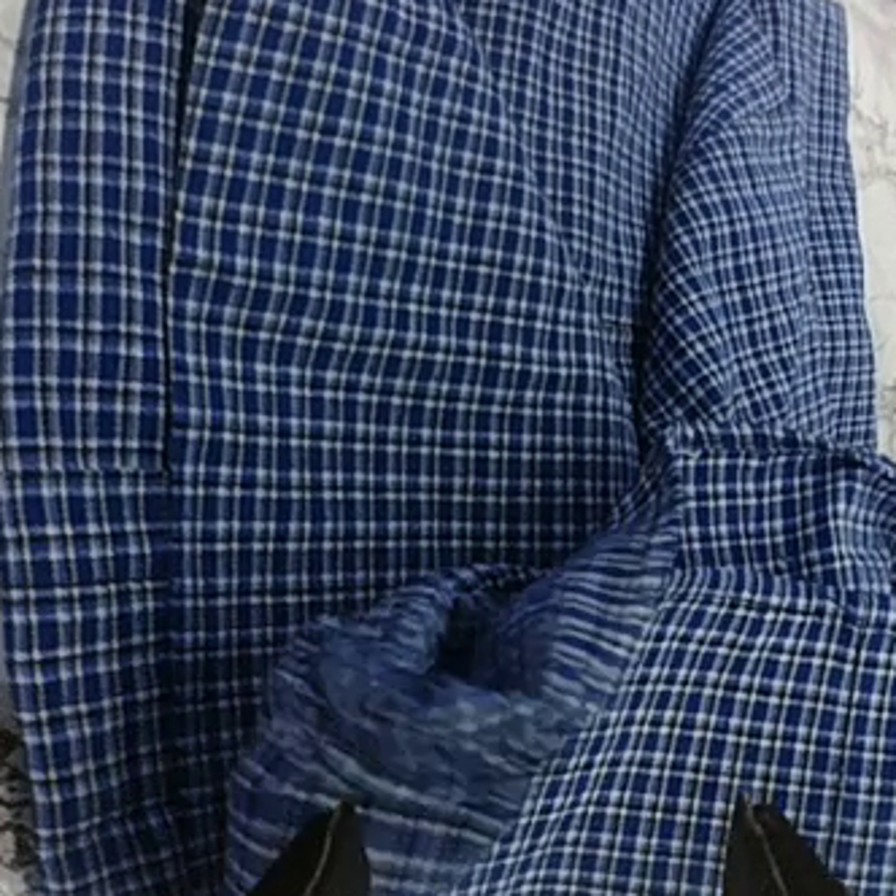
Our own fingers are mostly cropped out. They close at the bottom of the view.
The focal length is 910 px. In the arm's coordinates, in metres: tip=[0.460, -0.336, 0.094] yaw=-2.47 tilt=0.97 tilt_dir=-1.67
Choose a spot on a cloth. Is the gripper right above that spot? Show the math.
Cloth: pixel (446, 484)
Going straight down, the gripper lands at: (345, 788)
Offset right in the image: about 0.043 m
Offset up in the image: about 0.050 m
Image right, in the arm's axes = (cos(yaw), sin(yaw)) = (cos(-2.47), sin(-2.47)) = (-0.783, -0.622)
Image up, in the arm's axes = (-sin(yaw), cos(yaw)) = (0.622, -0.783)
Move = offset right * image right + offset up * image up = 0.043 * (-0.783, -0.622) + 0.050 * (0.622, -0.783) = (-0.003, -0.066) m
Goal = tip + move = (0.460, -0.336) + (-0.003, -0.066) = (0.457, -0.402) m
Distance to move = sqrt((-0.003)^2 + (-0.066)^2) = 0.066 m
Lined up (within 0.02 m)? 0.066 >= 0.02, so no
